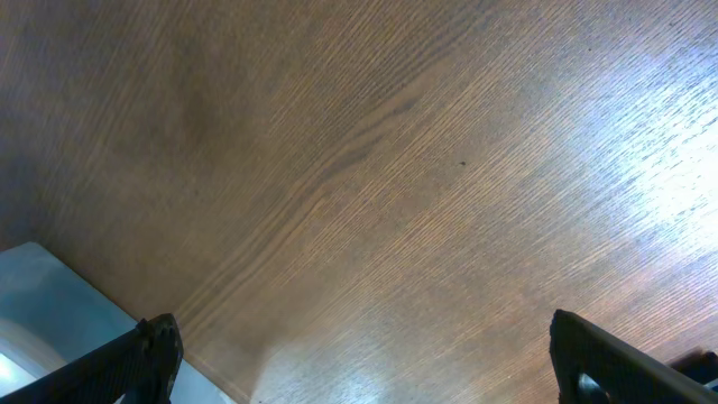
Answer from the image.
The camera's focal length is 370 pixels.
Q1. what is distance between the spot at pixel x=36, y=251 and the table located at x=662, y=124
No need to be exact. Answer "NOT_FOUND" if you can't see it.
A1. 21 inches

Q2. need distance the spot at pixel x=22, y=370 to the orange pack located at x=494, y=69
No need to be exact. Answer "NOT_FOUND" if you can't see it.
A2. NOT_FOUND

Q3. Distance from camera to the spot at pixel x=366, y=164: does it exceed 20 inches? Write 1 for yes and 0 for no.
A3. 0

